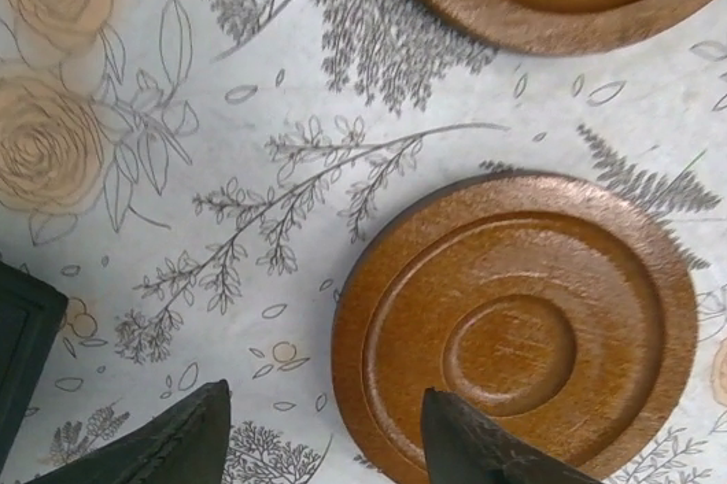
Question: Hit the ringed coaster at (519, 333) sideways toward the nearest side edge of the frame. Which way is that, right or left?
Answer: right

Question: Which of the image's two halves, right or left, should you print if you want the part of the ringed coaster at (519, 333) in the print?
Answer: right

